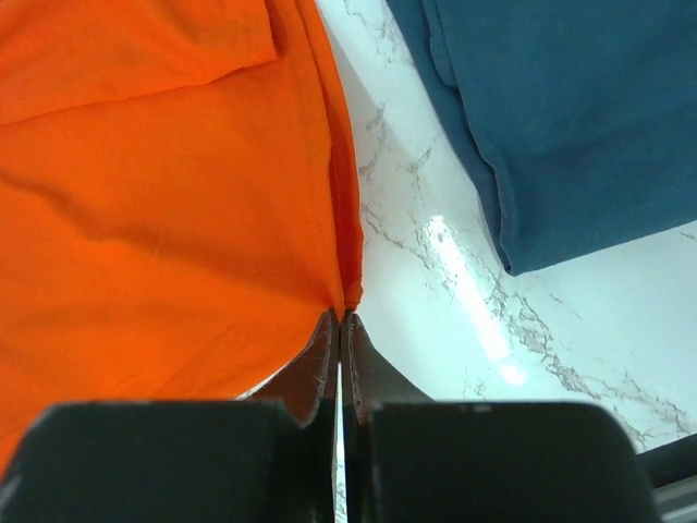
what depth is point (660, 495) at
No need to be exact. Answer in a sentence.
Seen from the camera, point (660, 495) lies at a depth of 0.24 meters.
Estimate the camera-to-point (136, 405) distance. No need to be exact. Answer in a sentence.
The range from the camera to point (136, 405) is 0.03 meters.
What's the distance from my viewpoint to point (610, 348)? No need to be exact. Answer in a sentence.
The camera is separated from point (610, 348) by 0.23 meters.
